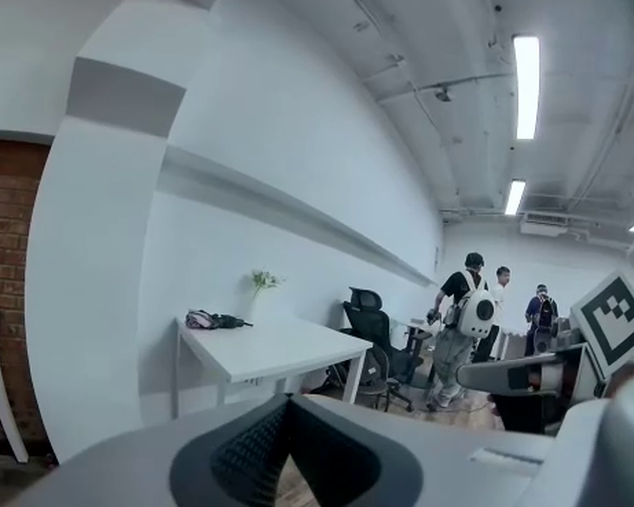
depth check: pixel (317, 124) beyond pixel (394, 298)?
No.
depth check: pixel (391, 131) beyond the umbrella seen at (215, 320)?
Yes.
depth check: pixel (384, 118) beyond pixel (222, 162)?
Yes.
